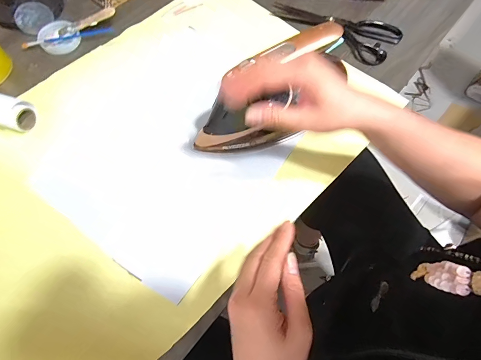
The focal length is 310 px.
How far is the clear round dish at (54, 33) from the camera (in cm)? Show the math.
Edges: (37, 38), (81, 38)
Actual size parallel to the image plane ≈ 8.2 cm
Size in pixels = 81 − 37 = 44 px
Distance = focal length × actual size ÷ size in pixels = 310 × 8.2 ÷ 44 = 57.8 cm
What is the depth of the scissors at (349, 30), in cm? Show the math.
Edges: (271, 11), (402, 38)
Actual size parallel to the image plane ≈ 25.8 cm
Size in pixels = √((402 − 271)² + (38 − 11)²) = 134 px
Distance = focal length × actual size ÷ size in pixels = 310 × 25.8 ÷ 134 = 59.7 cm
